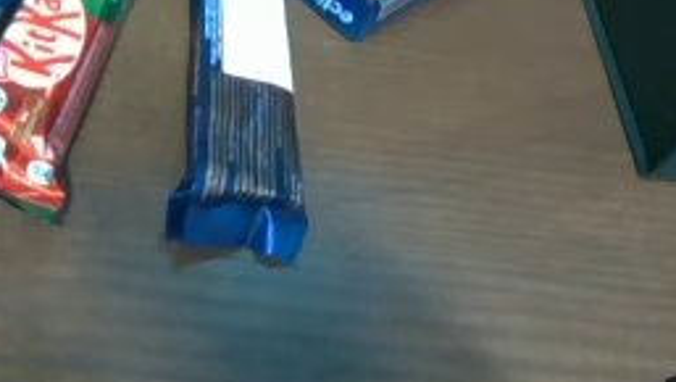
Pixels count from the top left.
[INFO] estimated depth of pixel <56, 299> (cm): 21.3
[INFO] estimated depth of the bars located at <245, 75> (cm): 24.0
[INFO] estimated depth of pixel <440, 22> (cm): 30.1
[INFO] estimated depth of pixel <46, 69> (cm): 22.4
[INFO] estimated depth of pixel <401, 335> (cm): 23.3
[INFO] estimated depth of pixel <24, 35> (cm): 22.5
